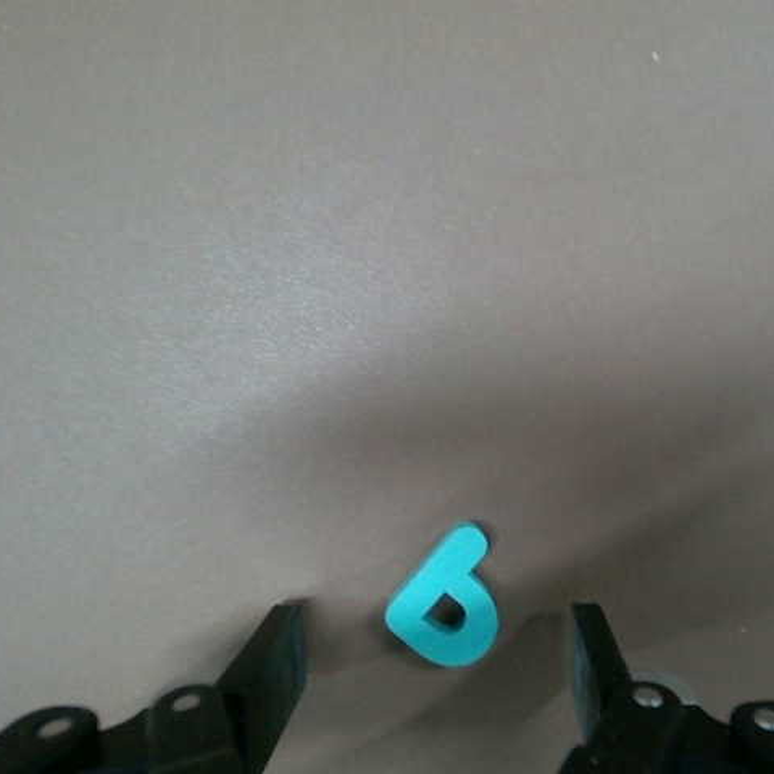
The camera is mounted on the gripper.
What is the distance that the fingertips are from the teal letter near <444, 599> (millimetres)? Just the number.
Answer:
14
